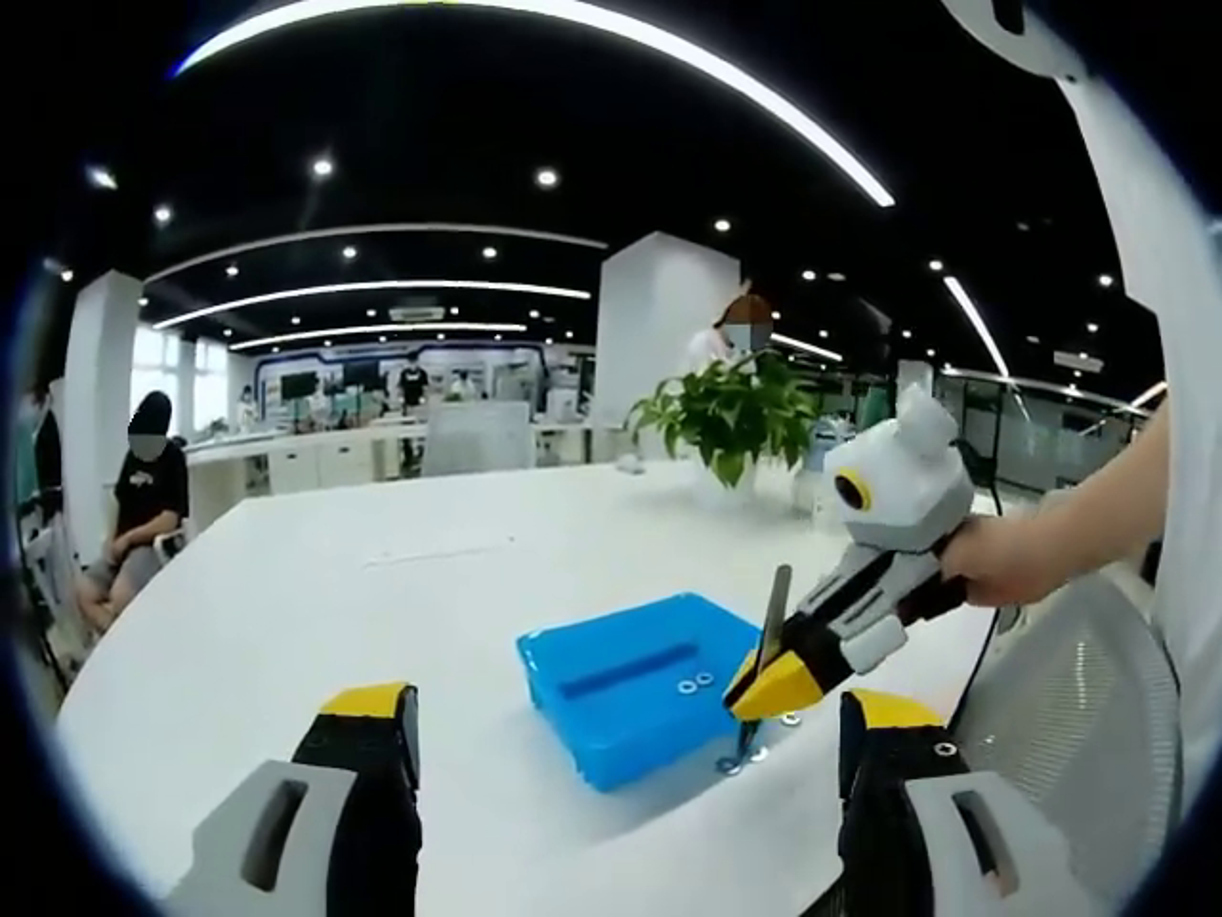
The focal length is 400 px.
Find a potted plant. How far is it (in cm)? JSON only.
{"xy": [739, 411], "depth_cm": 72.1}
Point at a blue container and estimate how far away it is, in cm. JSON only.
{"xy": [604, 677], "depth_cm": 30.0}
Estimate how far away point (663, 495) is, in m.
0.93
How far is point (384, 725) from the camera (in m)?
0.07
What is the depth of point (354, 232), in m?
2.46
